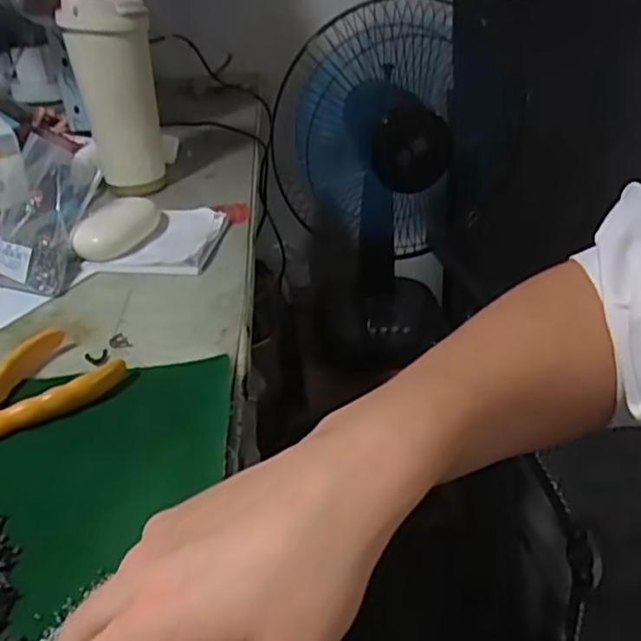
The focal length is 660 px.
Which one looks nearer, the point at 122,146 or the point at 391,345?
the point at 122,146

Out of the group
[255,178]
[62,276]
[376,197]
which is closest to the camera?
[62,276]

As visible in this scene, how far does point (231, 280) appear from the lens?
548mm

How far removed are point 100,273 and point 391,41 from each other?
44.7 centimetres

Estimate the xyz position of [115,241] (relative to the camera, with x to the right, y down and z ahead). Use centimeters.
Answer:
(-18.1, -7.0, 58.4)

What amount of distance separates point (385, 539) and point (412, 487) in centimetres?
2.0

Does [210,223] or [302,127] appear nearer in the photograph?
[210,223]

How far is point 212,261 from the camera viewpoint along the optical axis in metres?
0.575

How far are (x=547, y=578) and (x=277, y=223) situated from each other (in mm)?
787

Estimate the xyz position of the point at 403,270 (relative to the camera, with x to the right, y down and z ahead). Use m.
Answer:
(0.144, -0.087, 1.149)

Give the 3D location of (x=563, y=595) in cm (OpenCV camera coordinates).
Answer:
(37.5, 42.5, 102.1)

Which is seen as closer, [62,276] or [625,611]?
[62,276]

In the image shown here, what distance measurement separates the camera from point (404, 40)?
0.766 m

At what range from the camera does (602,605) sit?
85.0 cm

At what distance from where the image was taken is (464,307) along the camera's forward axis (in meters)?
1.149

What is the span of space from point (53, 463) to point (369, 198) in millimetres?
691

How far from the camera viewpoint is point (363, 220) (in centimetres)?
103.7

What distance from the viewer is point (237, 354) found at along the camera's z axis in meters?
0.456

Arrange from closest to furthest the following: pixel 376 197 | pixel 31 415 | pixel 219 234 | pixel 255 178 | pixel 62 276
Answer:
1. pixel 31 415
2. pixel 62 276
3. pixel 219 234
4. pixel 255 178
5. pixel 376 197

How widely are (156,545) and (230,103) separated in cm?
100.0

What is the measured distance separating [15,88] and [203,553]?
96.8cm

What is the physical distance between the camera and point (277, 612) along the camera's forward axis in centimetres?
20.8

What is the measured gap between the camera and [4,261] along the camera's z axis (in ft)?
1.756
